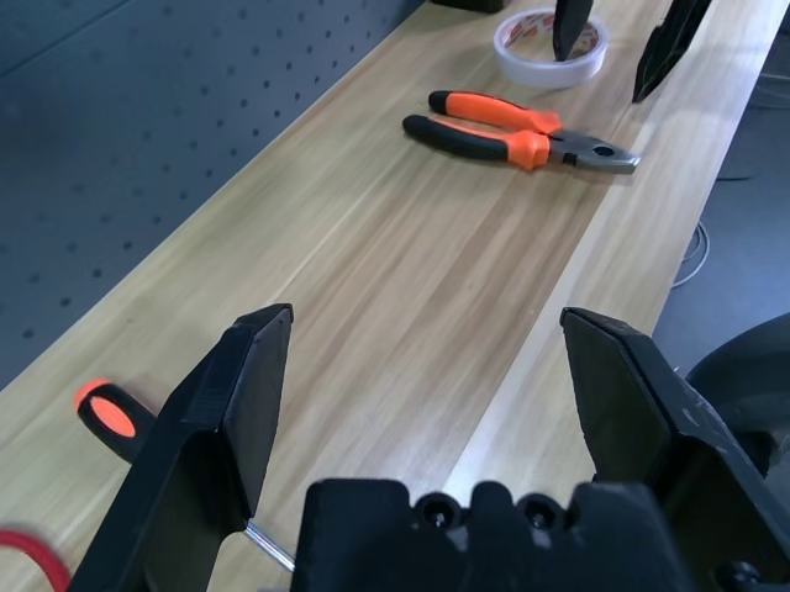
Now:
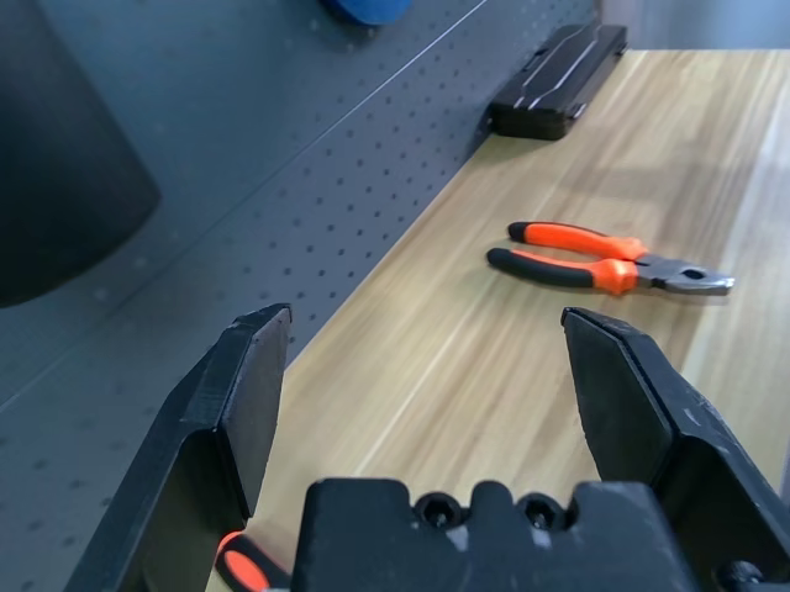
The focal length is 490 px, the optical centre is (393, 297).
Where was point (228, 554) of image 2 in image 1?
[94, 400]
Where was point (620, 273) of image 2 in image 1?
[534, 147]
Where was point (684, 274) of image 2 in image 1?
[595, 151]
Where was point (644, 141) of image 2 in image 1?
hidden
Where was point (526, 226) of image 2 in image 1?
[447, 95]
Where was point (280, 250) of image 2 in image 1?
[168, 85]
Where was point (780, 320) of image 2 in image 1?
[676, 201]
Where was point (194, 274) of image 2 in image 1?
[53, 91]
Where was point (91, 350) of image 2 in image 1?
out of view
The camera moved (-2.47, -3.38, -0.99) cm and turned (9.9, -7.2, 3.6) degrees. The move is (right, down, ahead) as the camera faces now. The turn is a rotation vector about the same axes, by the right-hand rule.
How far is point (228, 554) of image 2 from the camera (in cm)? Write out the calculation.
In image 1: (94, 400)
Lens distortion: small
Corrected for the turn = (94, 400) rotated by (-9.9, 7.2, -3.6) degrees = (169, 500)
Shift in x = 169 - 228 = -59 px
Pixels from centre = 169 - 393 = -224 px
Depth = (focal length * move right - pixels from centre * move ahead) / shift = (490 * (-2.47) - (-224) * (-0.99)) / (-59) = (-1210.3 - 221.76) / (-59) = -1432.06 / (-59) = 24.3 cm
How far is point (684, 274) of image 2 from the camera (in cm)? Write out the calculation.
In image 1: (595, 151)
Lens distortion: small
Corrected for the turn = (595, 151) rotated by (-9.9, 7.2, -3.6) degrees = (654, 219)
Shift in y = 219 - 274 = -55 px
Pixels from centre = 219 - 297 = -78 px
Depth = (focal length * move down - pixels from centre * move ahead) / shift = (490 * (-3.38) - (-78) * (-0.99)) / (-55) = (-1656.2 - 77.22) / (-55) = -1733.42 / (-55) = 31.5 cm
